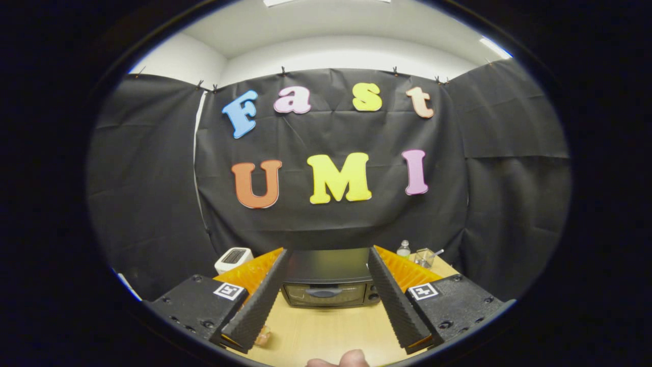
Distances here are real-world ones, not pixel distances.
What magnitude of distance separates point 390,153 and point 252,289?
38.93 inches

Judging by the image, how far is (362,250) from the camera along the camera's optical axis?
594 mm

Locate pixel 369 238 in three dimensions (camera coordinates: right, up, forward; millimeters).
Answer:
(224, -314, 889)

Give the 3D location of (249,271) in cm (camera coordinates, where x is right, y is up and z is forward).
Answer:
(-5.6, -6.5, 9.4)

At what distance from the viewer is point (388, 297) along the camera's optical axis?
79 millimetres

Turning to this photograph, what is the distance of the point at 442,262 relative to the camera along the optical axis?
0.62m

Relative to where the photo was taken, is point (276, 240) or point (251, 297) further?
point (276, 240)

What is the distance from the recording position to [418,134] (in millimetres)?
915

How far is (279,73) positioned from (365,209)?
1255 mm

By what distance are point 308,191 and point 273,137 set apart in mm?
420

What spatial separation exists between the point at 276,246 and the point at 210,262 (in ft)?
1.77

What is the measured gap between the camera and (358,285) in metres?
0.41

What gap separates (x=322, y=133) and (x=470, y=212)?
1165 mm

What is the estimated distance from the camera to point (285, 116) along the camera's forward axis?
0.90 m

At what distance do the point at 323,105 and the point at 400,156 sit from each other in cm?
58.8

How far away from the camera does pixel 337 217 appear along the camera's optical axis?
893mm

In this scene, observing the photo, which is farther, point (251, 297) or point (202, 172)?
point (202, 172)

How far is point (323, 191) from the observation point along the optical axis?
0.91 metres

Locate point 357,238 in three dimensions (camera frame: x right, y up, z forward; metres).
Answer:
(0.152, -0.306, 0.886)

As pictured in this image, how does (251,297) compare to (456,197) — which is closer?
(251,297)

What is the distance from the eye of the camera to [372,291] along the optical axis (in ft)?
1.34
